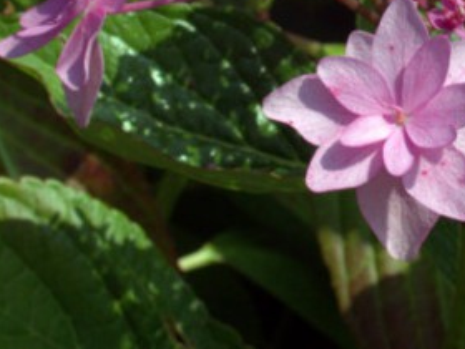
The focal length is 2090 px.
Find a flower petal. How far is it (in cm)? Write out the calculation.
Location: (82, 67)
Opposite edges: (78, 125), (90, 12)
Apparent size = sqrt((90 - 78)**2 + (125 - 12)**2) = 114 px
Real size ~ 2.2 cm
Distance from the camera = focal length * real size / apparent size = 2090 * 2.2 / 114 = 40.3 cm
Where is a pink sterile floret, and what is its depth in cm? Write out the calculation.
Location: (401, 127)
Opposite edges: (357, 30), (447, 216)
Apparent size = sqrt((447 - 357)**2 + (216 - 30)**2) = 207 px
Real size ~ 3.8 cm
Distance from the camera = focal length * real size / apparent size = 2090 * 3.8 / 207 = 38.4 cm
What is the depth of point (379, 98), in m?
0.382
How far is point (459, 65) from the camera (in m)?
0.382
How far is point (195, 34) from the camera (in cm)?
44.7
